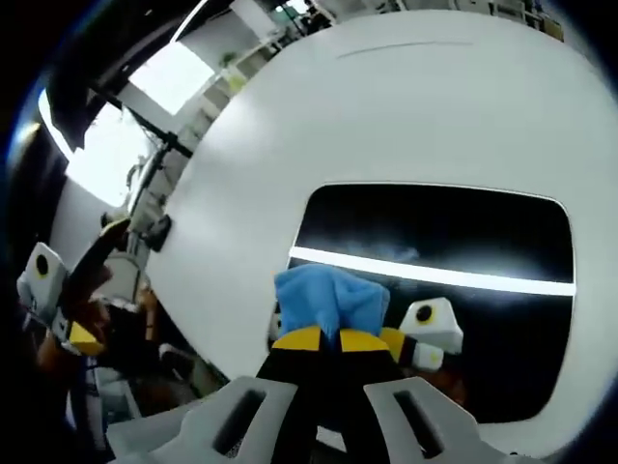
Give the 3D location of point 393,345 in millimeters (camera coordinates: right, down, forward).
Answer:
(46, 67, 106)

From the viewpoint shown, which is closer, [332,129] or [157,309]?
[332,129]

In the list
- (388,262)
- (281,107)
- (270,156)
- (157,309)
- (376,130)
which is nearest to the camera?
(388,262)

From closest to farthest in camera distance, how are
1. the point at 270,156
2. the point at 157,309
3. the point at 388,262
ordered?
1. the point at 388,262
2. the point at 270,156
3. the point at 157,309

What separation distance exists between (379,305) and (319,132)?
0.204 m

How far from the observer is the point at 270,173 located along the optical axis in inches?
9.38

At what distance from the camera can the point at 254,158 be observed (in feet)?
0.908

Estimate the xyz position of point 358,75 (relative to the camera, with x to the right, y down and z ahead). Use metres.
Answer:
(0.065, -0.254, 0.246)

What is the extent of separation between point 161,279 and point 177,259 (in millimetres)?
88

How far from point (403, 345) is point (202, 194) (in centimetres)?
38.3

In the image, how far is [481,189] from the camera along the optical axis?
0.110 meters

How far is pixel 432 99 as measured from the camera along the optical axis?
164mm

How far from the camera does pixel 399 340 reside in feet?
0.346

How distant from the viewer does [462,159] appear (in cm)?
12.9

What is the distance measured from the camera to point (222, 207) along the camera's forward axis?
10.61 inches

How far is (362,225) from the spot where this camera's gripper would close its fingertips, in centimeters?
6.9

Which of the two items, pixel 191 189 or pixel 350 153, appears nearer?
pixel 350 153

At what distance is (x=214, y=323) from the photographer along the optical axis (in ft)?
0.642

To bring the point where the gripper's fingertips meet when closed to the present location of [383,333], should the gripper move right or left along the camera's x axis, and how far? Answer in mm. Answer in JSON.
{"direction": "right", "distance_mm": 29}

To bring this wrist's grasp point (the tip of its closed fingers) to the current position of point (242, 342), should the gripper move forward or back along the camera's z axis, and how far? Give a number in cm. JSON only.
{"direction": "forward", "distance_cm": 3.9}

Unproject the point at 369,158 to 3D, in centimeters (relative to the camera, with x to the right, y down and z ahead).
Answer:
(4.7, -7.2, 17.4)

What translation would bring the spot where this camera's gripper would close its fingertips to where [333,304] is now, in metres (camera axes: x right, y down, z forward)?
(-0.002, -0.016, -0.017)

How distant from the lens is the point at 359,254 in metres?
0.141

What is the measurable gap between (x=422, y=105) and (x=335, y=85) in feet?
0.529

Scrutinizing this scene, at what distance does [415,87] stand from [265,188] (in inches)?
9.05

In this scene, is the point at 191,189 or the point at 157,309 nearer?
the point at 191,189
